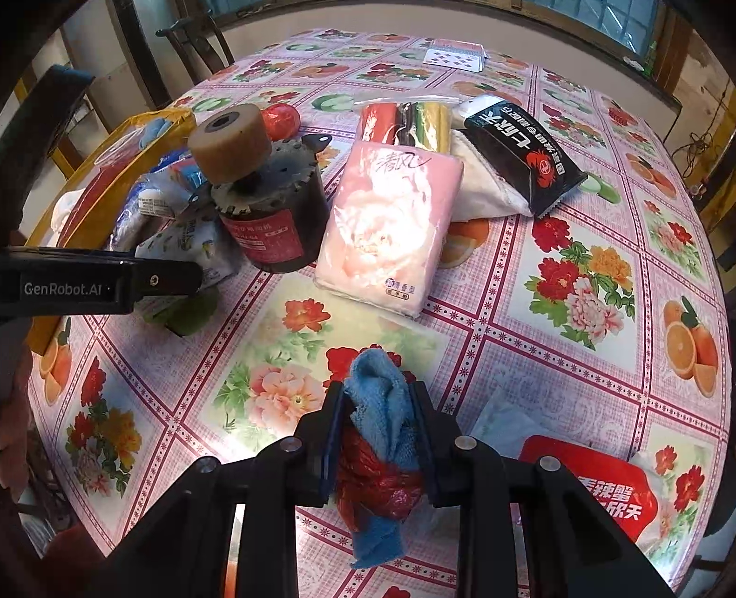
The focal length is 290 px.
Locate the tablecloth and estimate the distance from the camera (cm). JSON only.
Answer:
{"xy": [530, 321], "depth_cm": 14.0}

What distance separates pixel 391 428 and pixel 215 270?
134 mm

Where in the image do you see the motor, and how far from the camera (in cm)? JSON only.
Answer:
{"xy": [269, 210], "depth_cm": 11.8}

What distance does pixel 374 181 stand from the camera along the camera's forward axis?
12.5 cm

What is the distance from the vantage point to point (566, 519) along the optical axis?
0.126 ft

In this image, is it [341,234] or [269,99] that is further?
[269,99]

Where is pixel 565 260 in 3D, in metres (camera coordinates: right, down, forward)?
(0.130, -0.027, 0.156)

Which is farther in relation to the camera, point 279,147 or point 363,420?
point 279,147

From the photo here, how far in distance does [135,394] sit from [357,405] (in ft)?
0.494

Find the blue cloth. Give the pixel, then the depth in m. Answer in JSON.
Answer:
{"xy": [381, 405], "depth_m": 0.095}

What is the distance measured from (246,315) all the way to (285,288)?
28mm

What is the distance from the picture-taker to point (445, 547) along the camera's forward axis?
9.1 cm

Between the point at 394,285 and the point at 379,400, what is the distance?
51 millimetres

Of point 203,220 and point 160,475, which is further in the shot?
point 203,220

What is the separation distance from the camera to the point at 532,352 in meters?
0.132

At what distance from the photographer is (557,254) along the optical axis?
15.9 centimetres

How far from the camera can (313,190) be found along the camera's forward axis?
133mm

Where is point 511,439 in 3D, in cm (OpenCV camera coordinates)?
(6.0, 5.8, 9.9)

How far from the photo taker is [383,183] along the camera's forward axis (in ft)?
0.407

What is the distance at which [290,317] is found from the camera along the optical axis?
0.495 ft
